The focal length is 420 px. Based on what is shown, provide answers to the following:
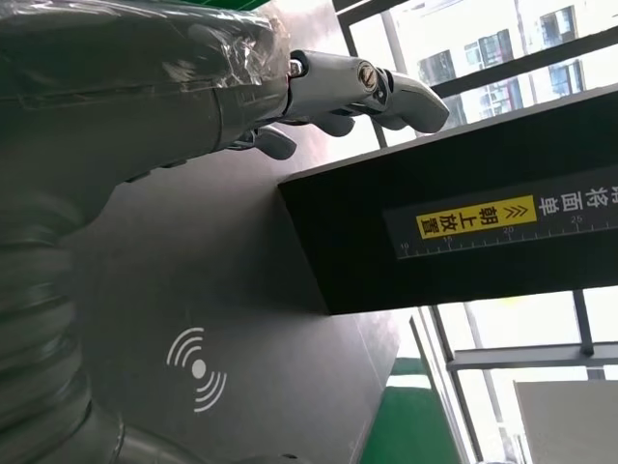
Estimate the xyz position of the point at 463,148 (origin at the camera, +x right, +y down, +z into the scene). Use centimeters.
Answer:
(11.7, -6.3, 30.5)

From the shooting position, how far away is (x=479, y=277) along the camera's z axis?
1.101ft

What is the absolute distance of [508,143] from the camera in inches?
11.42

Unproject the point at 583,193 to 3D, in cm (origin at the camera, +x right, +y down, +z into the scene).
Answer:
(19.6, -2.7, 27.9)

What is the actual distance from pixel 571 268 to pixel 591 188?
6.4cm

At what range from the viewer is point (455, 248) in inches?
13.22

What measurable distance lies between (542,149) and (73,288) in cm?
30.4

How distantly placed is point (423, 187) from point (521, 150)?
0.254ft

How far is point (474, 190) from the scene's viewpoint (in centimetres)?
31.2

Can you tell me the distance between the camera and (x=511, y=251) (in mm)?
316

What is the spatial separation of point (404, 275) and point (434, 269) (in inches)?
1.10

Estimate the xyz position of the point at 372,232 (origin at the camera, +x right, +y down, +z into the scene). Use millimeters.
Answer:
(57, 1, 364)

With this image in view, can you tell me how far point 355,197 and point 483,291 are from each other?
5.30 inches

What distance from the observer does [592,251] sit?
290 millimetres

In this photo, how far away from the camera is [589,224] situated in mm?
284

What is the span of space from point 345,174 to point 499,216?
131 millimetres

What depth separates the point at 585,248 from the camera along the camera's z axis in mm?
291

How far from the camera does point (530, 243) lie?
308 millimetres
